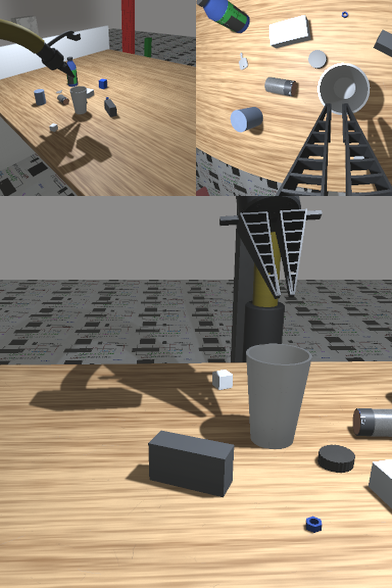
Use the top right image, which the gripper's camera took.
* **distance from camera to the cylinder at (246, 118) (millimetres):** 301
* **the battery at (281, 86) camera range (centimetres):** 30.3
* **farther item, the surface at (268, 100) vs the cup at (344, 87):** surface at (268, 100)
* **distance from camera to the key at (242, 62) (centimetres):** 37.0
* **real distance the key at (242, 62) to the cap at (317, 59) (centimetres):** 19.8
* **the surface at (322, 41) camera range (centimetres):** 29.9
